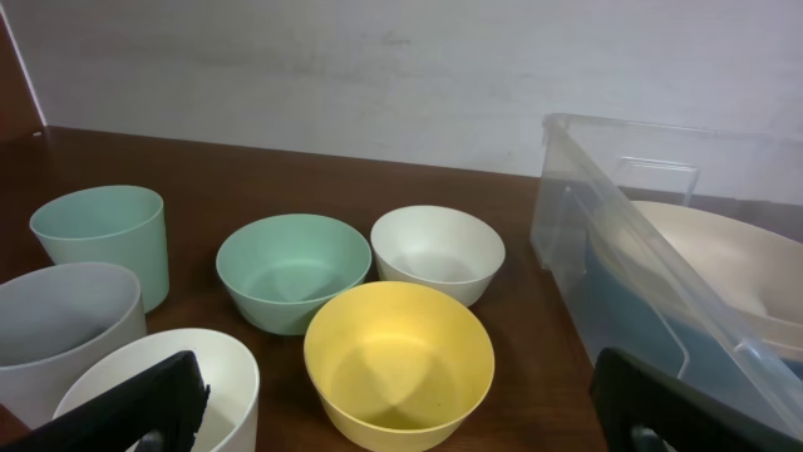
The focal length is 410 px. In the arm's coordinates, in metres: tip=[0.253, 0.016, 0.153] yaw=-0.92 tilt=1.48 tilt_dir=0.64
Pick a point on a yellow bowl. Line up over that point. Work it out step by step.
Yellow bowl: pixel (397, 343)
Going straight down, the gripper lands: below the image
Offset right in the image ~ 0.011 m
Offset up in the image ~ 0.154 m
Image right, in the arm's axes = (cos(yaw), sin(yaw)) = (cos(-0.92), sin(-0.92)) = (0.606, -0.796)
Image up, in the arm's axes = (-sin(yaw), cos(yaw)) = (0.796, 0.606)
Move = offset right * image right + offset up * image up = 0.011 * (0.606, -0.796) + 0.154 * (0.796, 0.606) = (0.129, 0.085) m
New position = tip + move = (0.253, 0.016) + (0.129, 0.085) = (0.382, 0.101) m
Distance to move = sqrt(0.129**2 + 0.085**2) = 0.154 m
Already lined up (within 0.02 m)? 0.154 >= 0.02, so no
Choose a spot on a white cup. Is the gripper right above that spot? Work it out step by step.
White cup: pixel (70, 305)
Going straight down, the gripper lands: below the image
Offset right in the image ~ -0.186 m
Offset up in the image ~ 0.115 m
Image right, in the arm's axes = (cos(yaw), sin(yaw)) = (cos(-0.92), sin(-0.92)) = (0.606, -0.796)
Image up, in the arm's axes = (-sin(yaw), cos(yaw)) = (0.796, 0.606)
Move = offset right * image right + offset up * image up = -0.186 * (0.606, -0.796) + 0.115 * (0.796, 0.606) = (-0.021, 0.218) m
New position = tip + move = (0.253, 0.016) + (-0.021, 0.218) = (0.232, 0.234) m
Distance to move = sqrt((-0.021)**2 + 0.218**2) = 0.219 m
Lined up (within 0.02 m)? 0.219 >= 0.02, so no
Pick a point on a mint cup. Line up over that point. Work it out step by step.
Mint cup: pixel (98, 225)
Going straight down, the gripper lands: below the image
Offset right in the image ~ -0.226 m
Offset up in the image ~ 0.203 m
Image right, in the arm's axes = (cos(yaw), sin(yaw)) = (cos(-0.92), sin(-0.92)) = (0.606, -0.796)
Image up, in the arm's axes = (-sin(yaw), cos(yaw)) = (0.796, 0.606)
Move = offset right * image right + offset up * image up = -0.226 * (0.606, -0.796) + 0.203 * (0.796, 0.606) = (0.025, 0.303) m
New position = tip + move = (0.253, 0.016) + (0.025, 0.303) = (0.278, 0.319) m
Distance to move = sqrt(0.025**2 + 0.303**2) = 0.304 m
Already lined up (within 0.02 m)? 0.304 >= 0.02, so no
